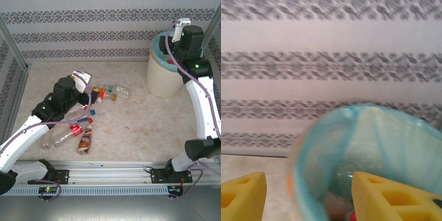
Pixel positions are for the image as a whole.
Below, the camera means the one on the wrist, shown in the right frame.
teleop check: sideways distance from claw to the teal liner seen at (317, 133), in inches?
0.6 in to the right
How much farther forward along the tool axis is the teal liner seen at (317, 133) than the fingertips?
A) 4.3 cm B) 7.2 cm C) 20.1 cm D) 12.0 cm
C
